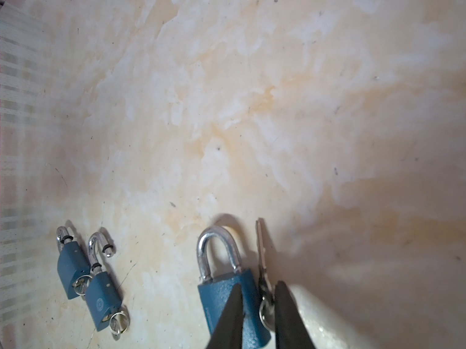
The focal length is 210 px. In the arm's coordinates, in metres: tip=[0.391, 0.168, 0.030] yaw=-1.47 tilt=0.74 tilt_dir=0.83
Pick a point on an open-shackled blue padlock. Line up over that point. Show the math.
Open-shackled blue padlock: at (102, 296)
Where the gripper would land: (271, 281)
Gap right in the picture ≈ -0.167 m
Gap up in the picture ≈ -0.042 m
Picture right, in the arm's axes = (cos(yaw), sin(yaw)) = (cos(-1.47), sin(-1.47)) = (0.101, -0.995)
Picture up, in the arm's axes = (-sin(yaw), cos(yaw)) = (0.995, 0.101)
Move = gap right × picture right + gap up × picture up = -0.167 × (0.101, -0.995) + (-0.042) × (0.995, 0.101) = (-0.059, 0.162) m
Goal = tip + move = (0.391, 0.168) + (-0.059, 0.162) = (0.332, 0.330) m
Length of the move = √((-0.059)² + 0.162²) = 0.172 m
Lined up before moving (within 0.02 m)? 0.172 ≥ 0.02, so no
